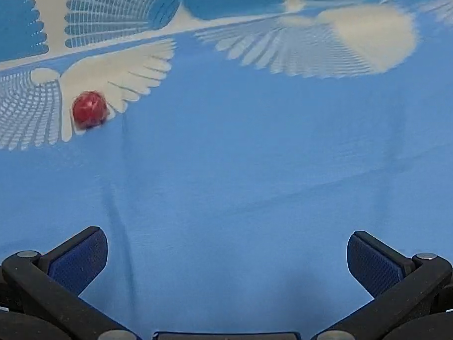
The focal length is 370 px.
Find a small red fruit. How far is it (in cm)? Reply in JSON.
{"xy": [89, 108], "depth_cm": 29.9}
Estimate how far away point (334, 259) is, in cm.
19.8
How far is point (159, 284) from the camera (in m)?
0.197
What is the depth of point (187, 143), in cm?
28.3
